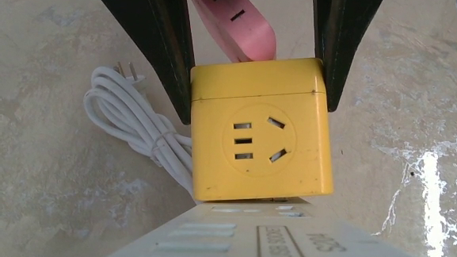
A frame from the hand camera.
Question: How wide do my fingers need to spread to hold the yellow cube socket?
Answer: 5.7 cm

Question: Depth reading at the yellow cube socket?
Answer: 12.9 cm

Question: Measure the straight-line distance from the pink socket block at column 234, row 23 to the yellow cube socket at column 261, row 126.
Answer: 4.6 cm

